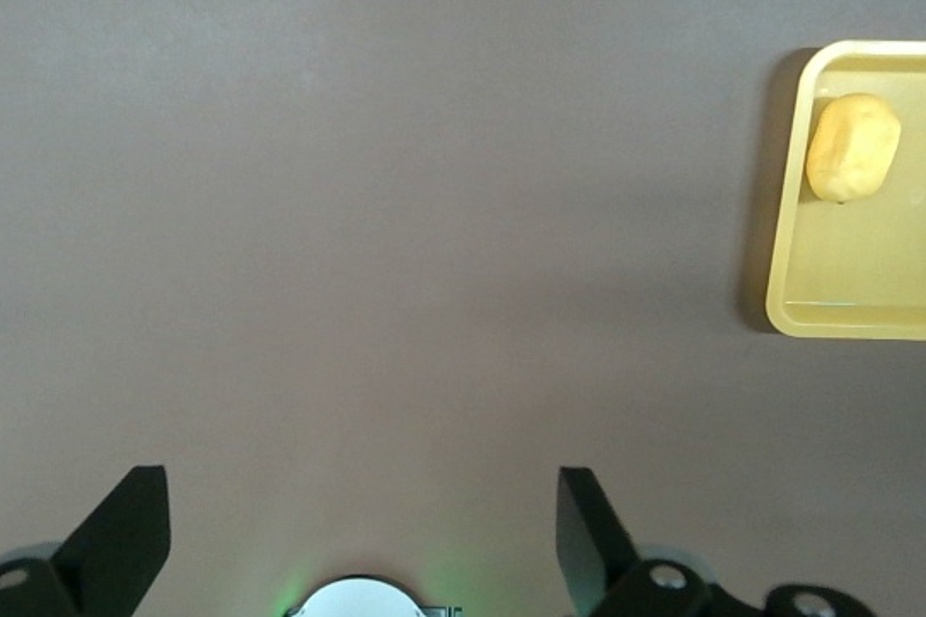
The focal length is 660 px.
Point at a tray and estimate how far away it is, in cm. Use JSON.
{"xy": [856, 271], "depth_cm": 61.6}
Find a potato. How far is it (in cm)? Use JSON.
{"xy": [853, 147], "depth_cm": 54.7}
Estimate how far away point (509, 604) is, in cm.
71.3
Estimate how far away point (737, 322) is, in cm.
62.9
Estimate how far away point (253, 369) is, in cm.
66.1
